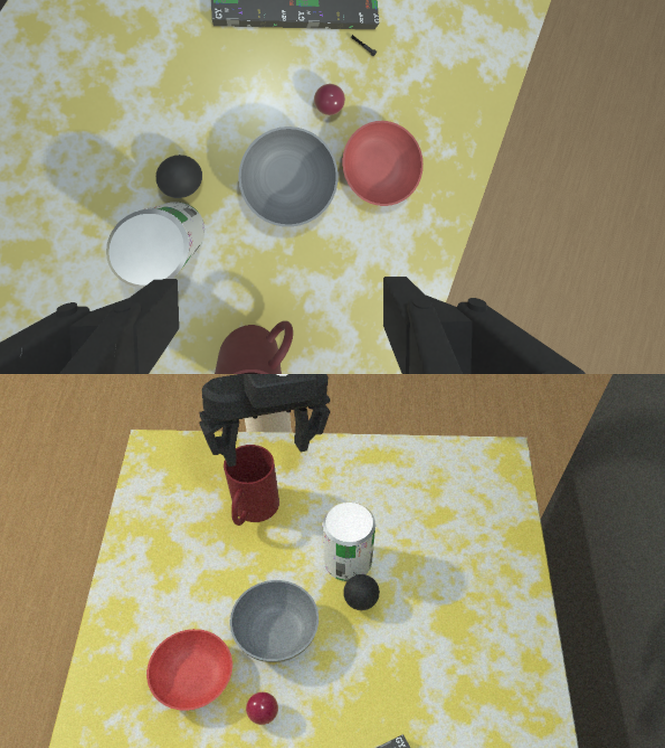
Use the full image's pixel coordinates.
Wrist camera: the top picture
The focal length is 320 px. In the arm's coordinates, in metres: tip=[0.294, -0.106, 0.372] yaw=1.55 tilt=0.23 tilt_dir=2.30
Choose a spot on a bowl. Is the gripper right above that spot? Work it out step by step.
Bowl: at (287, 176)
Spot straight below the gripper: (261, 213)
Gap right in the picture ≈ 0.036 m
Gap up in the picture ≈ 0.047 m
Picture right, in the arm's axes = (cos(yaw), sin(yaw)) = (cos(1.55), sin(1.55)) = (0.021, 1.000)
Picture up, in the arm's axes = (-sin(yaw), cos(yaw)) = (-1.000, 0.021)
Move = gap right × picture right + gap up × picture up = 0.036 × (0.021, 1.000) + 0.047 × (-1.000, 0.021) = (-0.046, 0.037) m
Target = tip + move = (0.294, -0.106) + (-0.046, 0.037) = (0.248, -0.069) m
Distance to move = √((-0.046)² + 0.037²) = 0.059 m
Lined up (within 0.02 m)? 0.059 ≥ 0.02, so no
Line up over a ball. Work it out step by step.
Ball: at (179, 176)
Spot straight below the gripper: (261, 213)
Gap right in the picture ≈ -0.094 m
Gap up in the picture ≈ 0.046 m
Picture right, in the arm's axes = (cos(yaw), sin(yaw)) = (cos(1.55), sin(1.55)) = (0.021, 1.000)
Picture up, in the arm's axes = (-sin(yaw), cos(yaw)) = (-1.000, 0.021)
Move = gap right × picture right + gap up × picture up = -0.094 × (0.021, 1.000) + 0.046 × (-1.000, 0.021) = (-0.048, -0.093) m
Target = tip + move = (0.294, -0.106) + (-0.048, -0.093) = (0.246, -0.199) m
Distance to move = √((-0.048)² + (-0.093)²) = 0.105 m
Lined up already (within 0.02 m)? 0.105 ≥ 0.02, so no
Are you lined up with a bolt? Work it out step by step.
Bolt: at (365, 46)
Spot straight below the gripper: (261, 213)
Gap right in the picture ≈ 0.149 m
Gap up in the picture ≈ 0.237 m
Picture right, in the arm's axes = (cos(yaw), sin(yaw)) = (cos(1.55), sin(1.55)) = (0.021, 1.000)
Picture up, in the arm's axes = (-sin(yaw), cos(yaw)) = (-1.000, 0.021)
Move = gap right × picture right + gap up × picture up = 0.149 × (0.021, 1.000) + 0.237 × (-1.000, 0.021) = (-0.234, 0.154) m
Target = tip + move = (0.294, -0.106) + (-0.234, 0.154) = (0.060, 0.048) m
Distance to move = √((-0.234)² + 0.154²) = 0.280 m
Lined up (within 0.02 m)? 0.280 ≥ 0.02, so no
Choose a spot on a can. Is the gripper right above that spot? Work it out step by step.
Can: at (155, 243)
Spot straight below the gripper: (261, 213)
Gap right in the picture ≈ -0.102 m
Gap up in the picture ≈ -0.018 m
Picture right, in the arm's axes = (cos(yaw), sin(yaw)) = (cos(1.55), sin(1.55)) = (0.021, 1.000)
Picture up, in the arm's axes = (-sin(yaw), cos(yaw)) = (-1.000, 0.021)
Move = gap right × picture right + gap up × picture up = -0.102 × (0.021, 1.000) + (-0.018) × (-1.000, 0.021) = (0.016, -0.102) m
Target = tip + move = (0.294, -0.106) + (0.016, -0.102) = (0.310, -0.208) m
Distance to move = √(0.016² + (-0.102)²) = 0.103 m
Lined up (within 0.02 m)? 0.103 ≥ 0.02, so no
